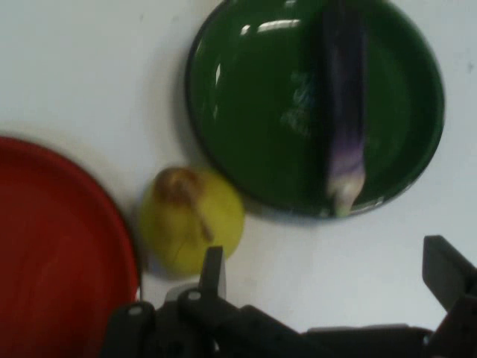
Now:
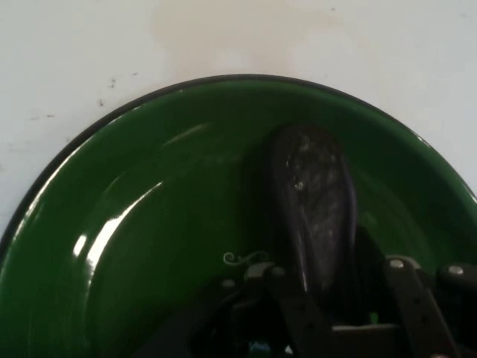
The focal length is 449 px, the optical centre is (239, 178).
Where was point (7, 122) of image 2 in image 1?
out of view
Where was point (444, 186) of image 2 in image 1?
[413, 47]
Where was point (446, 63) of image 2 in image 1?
out of view
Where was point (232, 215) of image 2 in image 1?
[296, 56]
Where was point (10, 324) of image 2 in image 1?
[195, 83]
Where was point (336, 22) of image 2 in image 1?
out of view
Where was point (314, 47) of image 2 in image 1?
out of view
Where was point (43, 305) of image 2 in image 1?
[206, 82]
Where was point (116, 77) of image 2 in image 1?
out of view
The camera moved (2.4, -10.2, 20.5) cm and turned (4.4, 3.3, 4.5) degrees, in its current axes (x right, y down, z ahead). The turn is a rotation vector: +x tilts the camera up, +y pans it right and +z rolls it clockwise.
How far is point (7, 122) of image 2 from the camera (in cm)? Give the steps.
In image 1: out of view, so can't triangulate
Depth ≈ 23.0 cm
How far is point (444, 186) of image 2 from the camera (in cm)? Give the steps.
In image 1: (413, 47)
Lens distortion: small
Corrected for the turn = (413, 47) rotated by (-4.4, -3.3, -4.5) degrees = (372, 74)
Parallax in y = 74 − 186 = -112 px
Pixels from centre = 74 − 178 = -104 px
Depth = (focal length × move down − pixels from centre × move ahead) ÷ parallax = (449 × (-10.2) − (-104) × 20.5) ÷ (-112) = (-4579.8 − (-2132)) ÷ (-112) = -2447.8 ÷ (-112) = 21.9 cm
